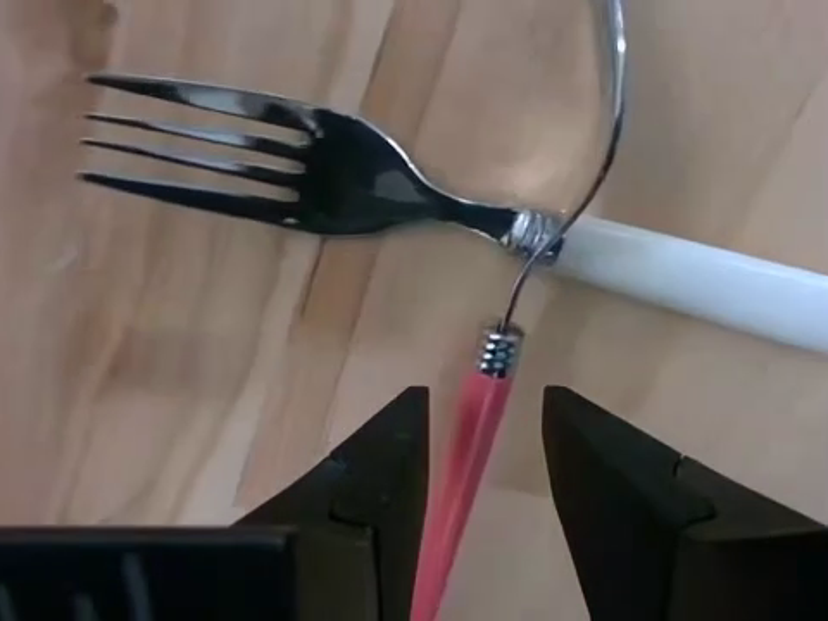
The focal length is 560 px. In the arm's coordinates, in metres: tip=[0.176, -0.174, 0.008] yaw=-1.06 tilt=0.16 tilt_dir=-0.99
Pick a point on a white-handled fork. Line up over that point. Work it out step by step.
White-handled fork: pixel (697, 285)
Where the gripper would land: (472, 370)
Offset right in the picture: about 0.052 m
Offset up in the picture: about 0.018 m
Picture right, in the arm's axes = (cos(yaw), sin(yaw)) = (cos(-1.06), sin(-1.06)) = (0.489, -0.872)
Picture up, in the arm's axes = (-sin(yaw), cos(yaw)) = (0.872, 0.489)
Move = offset right * picture right + offset up * picture up = 0.052 * (0.489, -0.872) + 0.018 * (0.872, 0.489) = (0.041, -0.037) m
Target = tip + move = (0.176, -0.174) + (0.041, -0.037) = (0.217, -0.211) m
Length of the move = sqrt(0.041^2 + (-0.037)^2) = 0.055 m
Lined up already (within 0.02 m)? 0.055 >= 0.02, so no
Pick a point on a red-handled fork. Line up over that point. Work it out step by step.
Red-handled fork: pixel (476, 433)
Where the gripper would land: (472, 370)
Offset right in the picture: about 0.000 m
Offset up in the picture: about -0.016 m
Picture right, in the arm's axes = (cos(yaw), sin(yaw)) = (cos(-1.06), sin(-1.06)) = (0.489, -0.872)
Picture up, in the arm's axes = (-sin(yaw), cos(yaw)) = (0.872, 0.489)
Move = offset right * picture right + offset up * picture up = 0.000 * (0.489, -0.872) + (-0.016) * (0.872, 0.489) = (-0.014, -0.008) m
Target = tip + move = (0.176, -0.174) + (-0.014, -0.008) = (0.162, -0.182) m
Length of the move = sqrt((-0.014)^2 + (-0.008)^2) = 0.016 m
Lined up already (within 0.02 m)? 0.016 < 0.02, so yes
